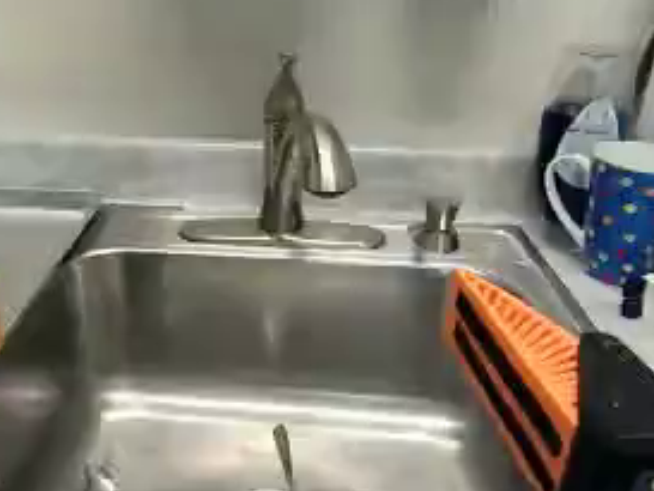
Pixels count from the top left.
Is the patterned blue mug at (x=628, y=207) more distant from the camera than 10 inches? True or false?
true
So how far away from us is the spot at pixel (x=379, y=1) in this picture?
Approximately 28.0 inches.
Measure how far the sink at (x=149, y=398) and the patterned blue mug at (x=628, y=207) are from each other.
23.5 inches or so.
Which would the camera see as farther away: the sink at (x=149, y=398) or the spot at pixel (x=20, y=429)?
The sink at (x=149, y=398) is deeper.
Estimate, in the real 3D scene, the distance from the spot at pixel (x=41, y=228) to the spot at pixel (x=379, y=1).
I get 20.8 inches.
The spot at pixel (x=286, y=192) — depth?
The camera is 27.0 inches from the spot at pixel (x=286, y=192).
